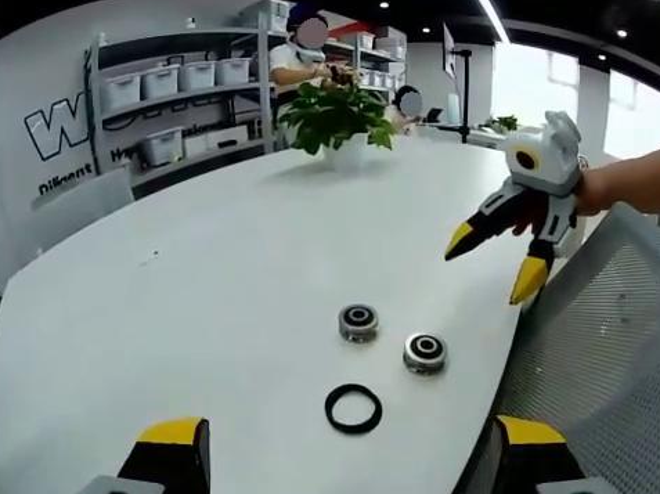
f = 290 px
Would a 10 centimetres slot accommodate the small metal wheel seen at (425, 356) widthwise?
Yes.
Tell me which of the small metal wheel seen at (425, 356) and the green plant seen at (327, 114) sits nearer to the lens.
small metal wheel
